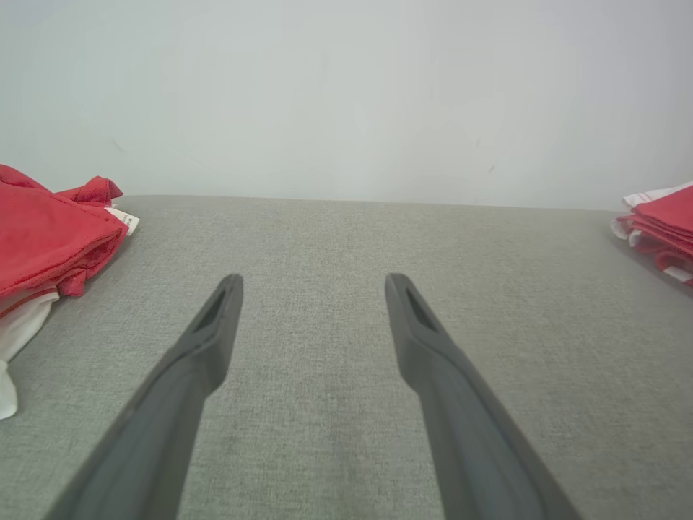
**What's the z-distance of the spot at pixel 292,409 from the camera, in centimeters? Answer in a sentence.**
The distance from the camera to the spot at pixel 292,409 is 17.1 cm.

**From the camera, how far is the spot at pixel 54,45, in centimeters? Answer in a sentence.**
The range from the camera to the spot at pixel 54,45 is 43.5 cm.

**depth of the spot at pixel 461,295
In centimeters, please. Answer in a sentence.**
In camera coordinates, the spot at pixel 461,295 has a depth of 25.4 cm.

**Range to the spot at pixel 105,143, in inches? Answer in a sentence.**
Along the camera's viewing axis, the spot at pixel 105,143 is 19.8 in out.

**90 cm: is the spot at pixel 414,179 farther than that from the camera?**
No

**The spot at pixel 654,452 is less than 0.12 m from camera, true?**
No

